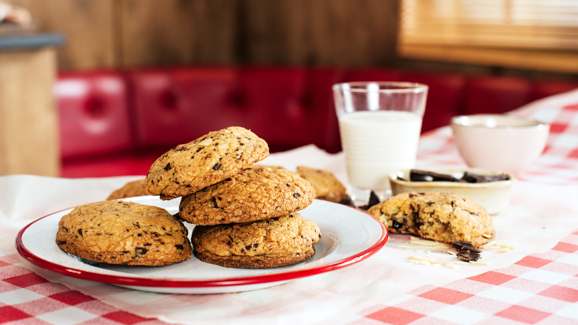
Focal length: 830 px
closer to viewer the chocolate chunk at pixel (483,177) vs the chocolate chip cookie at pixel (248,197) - the chocolate chip cookie
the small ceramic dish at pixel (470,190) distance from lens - 69.0 cm
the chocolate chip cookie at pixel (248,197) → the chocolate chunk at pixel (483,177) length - 24.5 cm
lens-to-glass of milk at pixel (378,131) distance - 78.5 cm
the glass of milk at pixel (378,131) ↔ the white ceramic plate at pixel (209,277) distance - 32.0 cm
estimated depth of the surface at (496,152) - 84.4 cm
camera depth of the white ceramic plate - 51.2 cm
